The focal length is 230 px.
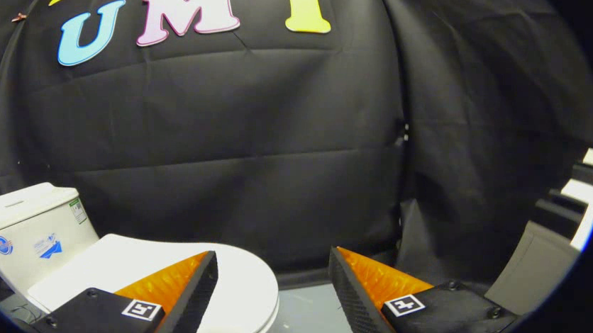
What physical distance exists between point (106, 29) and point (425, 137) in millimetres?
1245

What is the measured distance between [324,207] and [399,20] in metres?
0.840

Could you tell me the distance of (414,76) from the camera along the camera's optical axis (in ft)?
2.248

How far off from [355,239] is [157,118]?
0.866 meters

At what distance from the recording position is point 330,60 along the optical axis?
69.5 centimetres

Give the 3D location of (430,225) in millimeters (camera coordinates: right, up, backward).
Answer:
(516, -262, -761)

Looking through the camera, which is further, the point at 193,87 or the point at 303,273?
the point at 303,273

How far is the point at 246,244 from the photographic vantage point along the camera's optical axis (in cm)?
75.2

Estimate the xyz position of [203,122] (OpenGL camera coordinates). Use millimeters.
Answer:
(-276, 151, -641)

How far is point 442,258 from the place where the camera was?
696 millimetres

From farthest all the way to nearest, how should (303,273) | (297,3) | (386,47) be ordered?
1. (303,273)
2. (386,47)
3. (297,3)

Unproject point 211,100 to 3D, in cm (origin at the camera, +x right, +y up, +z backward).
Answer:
(-25.3, 22.5, -63.6)

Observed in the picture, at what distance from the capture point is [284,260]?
0.806m

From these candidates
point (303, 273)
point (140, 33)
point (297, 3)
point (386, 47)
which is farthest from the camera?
point (303, 273)

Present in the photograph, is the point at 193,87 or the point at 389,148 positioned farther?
the point at 389,148

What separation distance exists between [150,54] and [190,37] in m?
0.150

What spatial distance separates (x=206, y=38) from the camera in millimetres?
591

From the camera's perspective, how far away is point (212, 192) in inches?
26.89

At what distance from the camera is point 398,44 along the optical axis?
0.691 meters

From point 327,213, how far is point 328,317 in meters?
0.425

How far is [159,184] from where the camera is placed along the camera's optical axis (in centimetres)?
63.5

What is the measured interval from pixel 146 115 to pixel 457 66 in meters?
0.981
